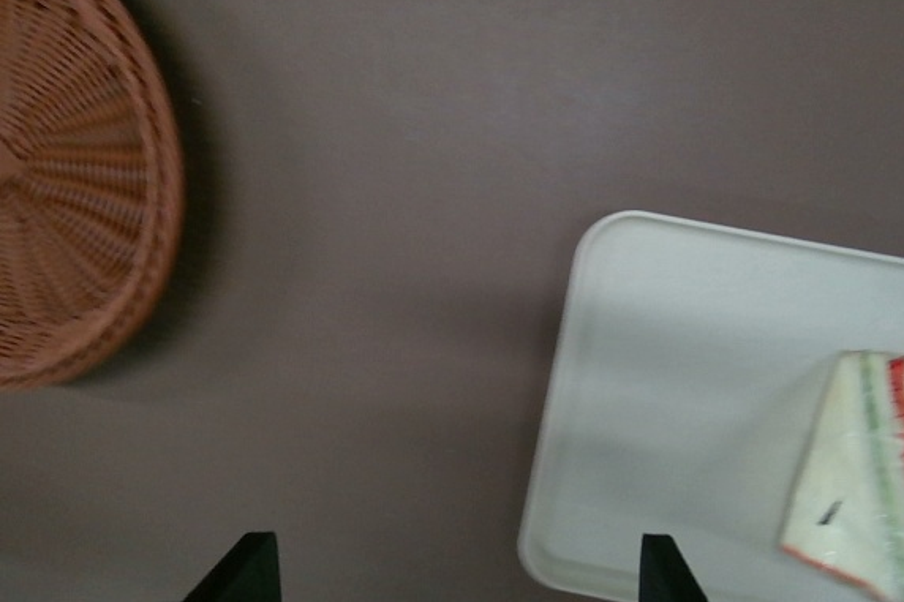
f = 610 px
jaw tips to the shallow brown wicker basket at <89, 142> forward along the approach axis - 10.0 in
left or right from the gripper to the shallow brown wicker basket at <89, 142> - left
